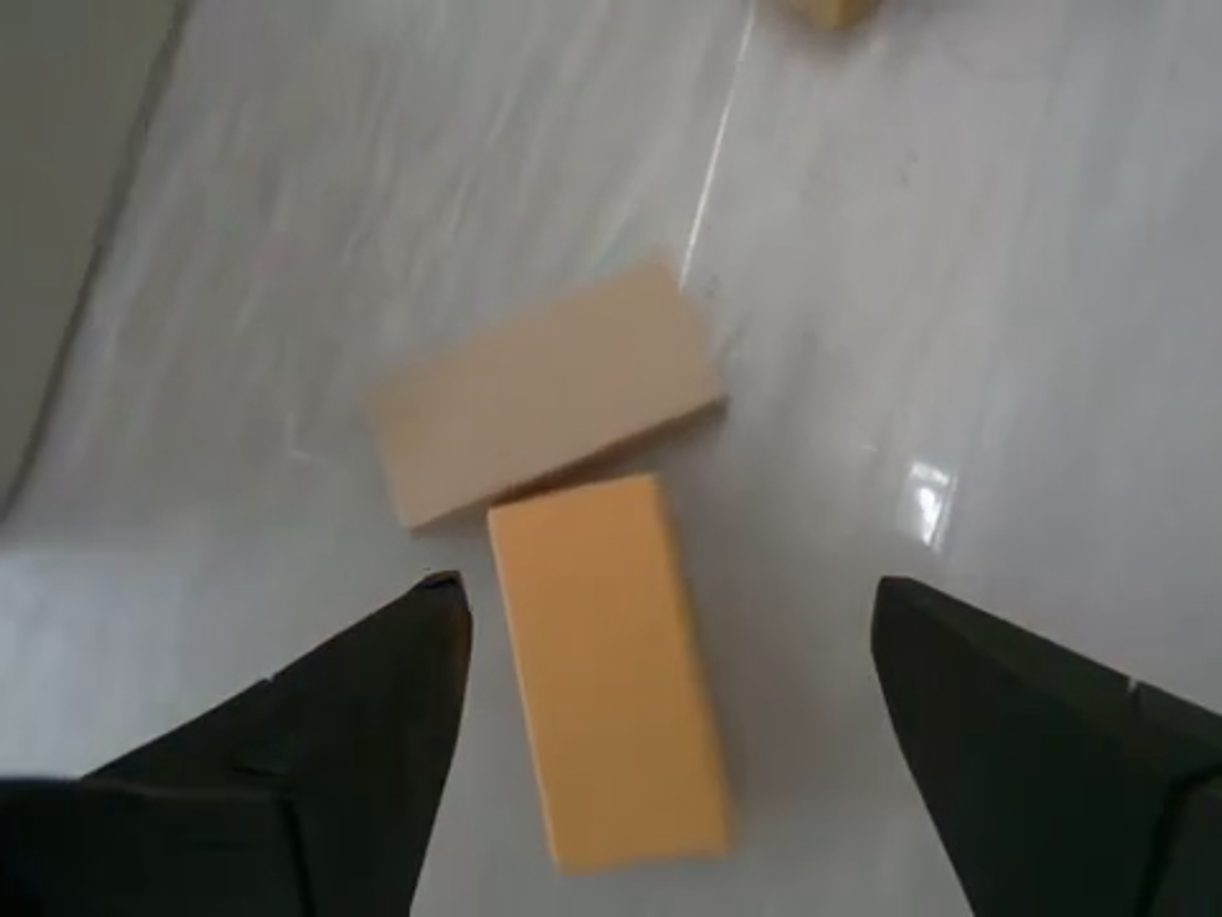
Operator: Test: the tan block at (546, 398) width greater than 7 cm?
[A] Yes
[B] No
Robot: B
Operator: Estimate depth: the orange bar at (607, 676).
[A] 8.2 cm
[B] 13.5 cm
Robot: B
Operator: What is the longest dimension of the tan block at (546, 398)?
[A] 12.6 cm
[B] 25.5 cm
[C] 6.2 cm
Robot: C
